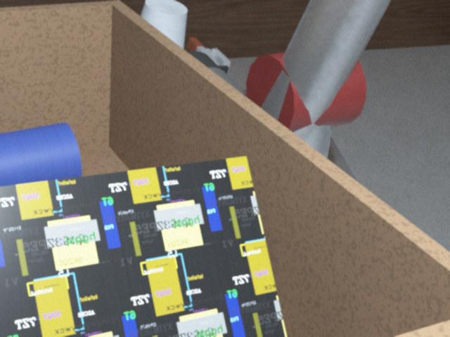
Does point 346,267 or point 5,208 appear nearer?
point 5,208

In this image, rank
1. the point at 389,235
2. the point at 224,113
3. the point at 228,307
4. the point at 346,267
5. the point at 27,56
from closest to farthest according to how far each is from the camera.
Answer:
the point at 228,307 → the point at 389,235 → the point at 346,267 → the point at 224,113 → the point at 27,56

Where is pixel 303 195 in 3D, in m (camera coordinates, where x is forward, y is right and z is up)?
(0.621, 0.057, -0.020)

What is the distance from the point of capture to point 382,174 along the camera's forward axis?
296.7 centimetres

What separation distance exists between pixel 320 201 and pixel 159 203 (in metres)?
0.148

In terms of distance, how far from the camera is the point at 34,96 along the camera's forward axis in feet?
2.978

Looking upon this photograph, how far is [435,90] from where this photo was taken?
3.758 m

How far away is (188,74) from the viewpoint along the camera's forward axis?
2.501 feet

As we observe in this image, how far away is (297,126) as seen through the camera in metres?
0.790

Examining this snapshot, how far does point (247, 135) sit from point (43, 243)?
0.850 feet

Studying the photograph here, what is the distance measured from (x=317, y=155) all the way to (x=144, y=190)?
0.546ft

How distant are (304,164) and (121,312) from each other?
200mm

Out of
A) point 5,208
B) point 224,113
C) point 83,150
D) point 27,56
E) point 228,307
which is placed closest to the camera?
point 5,208

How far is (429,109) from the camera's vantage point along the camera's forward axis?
3544mm

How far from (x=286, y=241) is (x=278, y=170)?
0.055 metres

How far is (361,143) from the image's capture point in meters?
3.185

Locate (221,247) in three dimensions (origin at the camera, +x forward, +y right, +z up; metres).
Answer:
(0.509, -0.002, -0.047)

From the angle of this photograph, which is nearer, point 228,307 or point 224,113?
point 228,307

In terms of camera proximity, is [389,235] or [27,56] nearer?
[389,235]

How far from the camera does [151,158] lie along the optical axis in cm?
87.0

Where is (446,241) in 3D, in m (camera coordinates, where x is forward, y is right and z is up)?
(2.596, 0.677, -0.222)

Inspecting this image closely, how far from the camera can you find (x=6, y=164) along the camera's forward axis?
2.607ft

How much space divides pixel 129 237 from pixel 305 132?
0.354m
